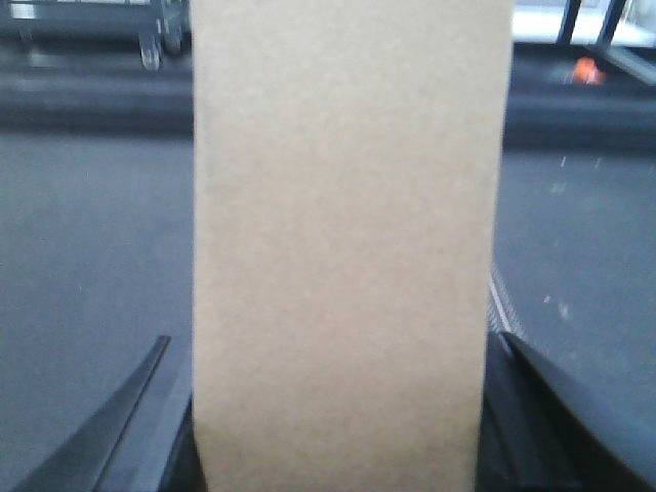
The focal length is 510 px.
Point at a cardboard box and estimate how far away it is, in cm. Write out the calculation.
Location: (343, 247)
Opposite edges: (195, 246), (491, 246)
Size in pixels = 491 − 195 = 296 px
Physical size ≈ 4.8 cm
Depth = focal length × physical size ÷ size in pixels = 510 × 4.8 ÷ 296 = 8.3 cm
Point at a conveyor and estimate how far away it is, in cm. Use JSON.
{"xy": [93, 257], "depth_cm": 58.4}
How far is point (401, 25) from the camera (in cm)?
7.9
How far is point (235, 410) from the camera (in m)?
0.083
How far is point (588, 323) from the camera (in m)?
0.530
